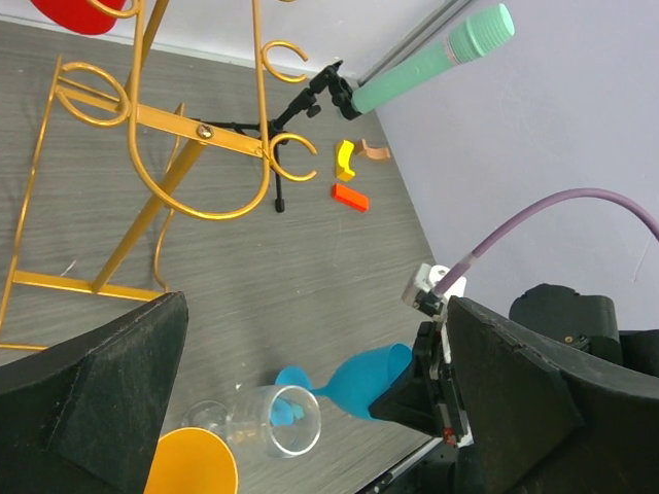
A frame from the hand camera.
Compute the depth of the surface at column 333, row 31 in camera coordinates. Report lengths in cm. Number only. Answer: 82.9
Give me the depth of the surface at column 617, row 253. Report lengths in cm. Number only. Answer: 73.0
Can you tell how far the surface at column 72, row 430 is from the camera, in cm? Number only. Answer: 8.1
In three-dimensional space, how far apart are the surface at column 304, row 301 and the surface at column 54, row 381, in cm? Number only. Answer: 60.1
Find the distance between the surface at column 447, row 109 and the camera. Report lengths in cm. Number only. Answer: 91.2
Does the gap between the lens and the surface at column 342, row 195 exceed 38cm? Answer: Yes
